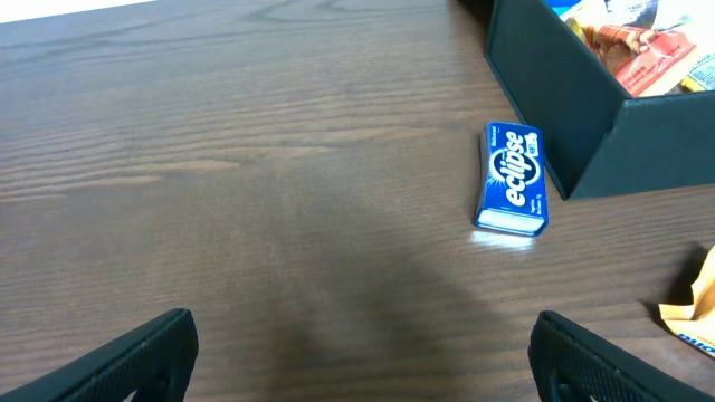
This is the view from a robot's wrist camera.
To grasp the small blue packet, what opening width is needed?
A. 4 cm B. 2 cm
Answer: A. 4 cm
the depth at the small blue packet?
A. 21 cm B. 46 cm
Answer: A. 21 cm
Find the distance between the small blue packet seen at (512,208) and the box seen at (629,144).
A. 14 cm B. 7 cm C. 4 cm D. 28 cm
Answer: B. 7 cm
